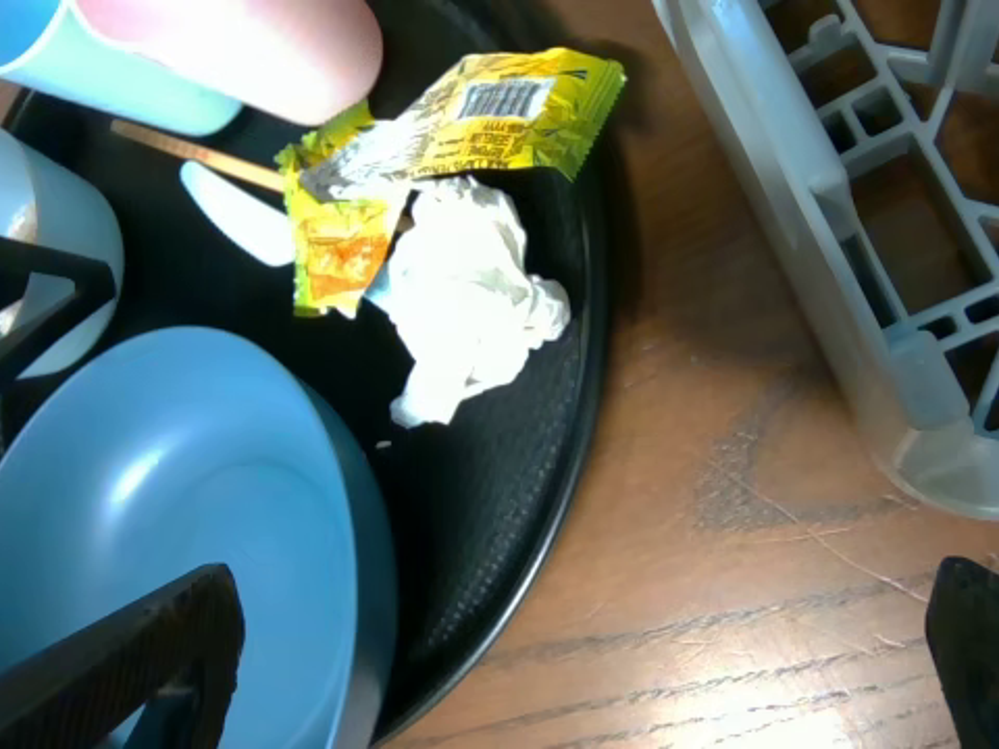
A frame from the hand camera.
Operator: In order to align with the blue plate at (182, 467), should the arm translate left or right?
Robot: left
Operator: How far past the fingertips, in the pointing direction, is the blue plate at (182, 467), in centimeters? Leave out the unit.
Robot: 16.4
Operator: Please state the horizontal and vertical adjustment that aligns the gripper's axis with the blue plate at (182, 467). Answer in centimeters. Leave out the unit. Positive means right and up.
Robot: (-16.9, -8.1)
